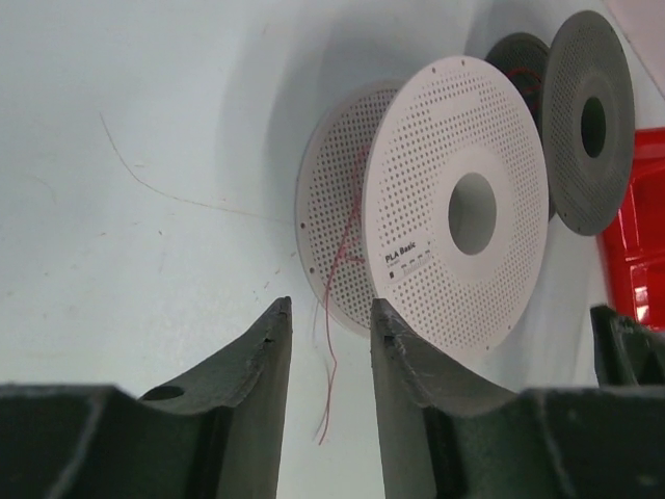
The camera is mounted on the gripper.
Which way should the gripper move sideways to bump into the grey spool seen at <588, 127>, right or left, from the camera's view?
right

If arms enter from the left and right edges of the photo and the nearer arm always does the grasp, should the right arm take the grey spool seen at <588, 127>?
yes

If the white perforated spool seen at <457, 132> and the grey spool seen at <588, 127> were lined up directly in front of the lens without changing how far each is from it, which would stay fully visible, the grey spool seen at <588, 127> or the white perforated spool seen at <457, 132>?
the white perforated spool

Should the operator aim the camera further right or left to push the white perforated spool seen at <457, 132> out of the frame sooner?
left

